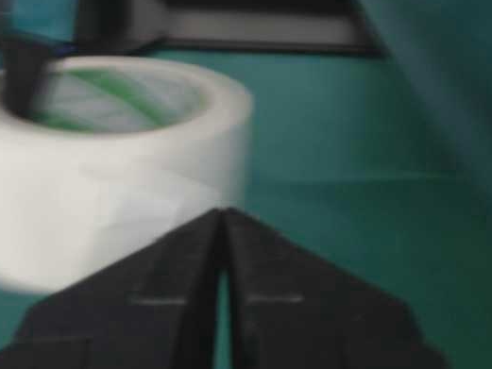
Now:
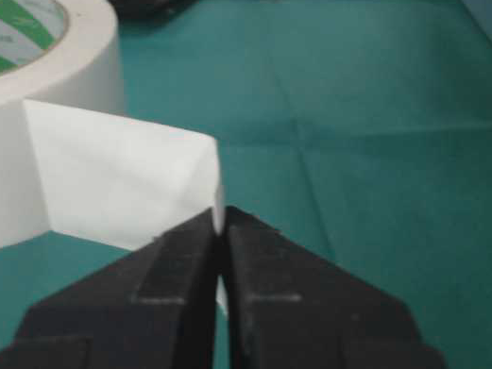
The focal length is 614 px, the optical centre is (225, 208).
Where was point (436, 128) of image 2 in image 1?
[370, 178]
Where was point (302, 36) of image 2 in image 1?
[253, 90]
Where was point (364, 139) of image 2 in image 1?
[306, 185]
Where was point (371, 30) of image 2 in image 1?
[315, 87]
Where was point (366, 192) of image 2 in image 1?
[307, 233]
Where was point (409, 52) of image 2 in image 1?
[348, 108]
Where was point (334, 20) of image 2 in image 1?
[282, 76]
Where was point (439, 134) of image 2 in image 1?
[373, 183]
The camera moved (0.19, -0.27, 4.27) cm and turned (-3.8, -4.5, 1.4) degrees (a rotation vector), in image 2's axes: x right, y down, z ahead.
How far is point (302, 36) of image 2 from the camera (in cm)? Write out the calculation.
Match in image 1: (253, 90)
Lens distortion: small
Corrected for the turn = (253, 90) rotated by (3.8, 4.5, -1.4) degrees = (299, 45)
Shift in y = 45 - 36 = 9 px, too small to triangulate
Depth ~ 59.1 cm
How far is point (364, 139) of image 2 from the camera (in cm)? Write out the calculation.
Match in image 1: (306, 185)
Lens distortion: small
Corrected for the turn = (306, 185) rotated by (3.8, 4.5, -1.4) degrees = (355, 141)
Shift in x = 355 - 364 = -9 px, too small to triangulate
Depth ~ 48.6 cm
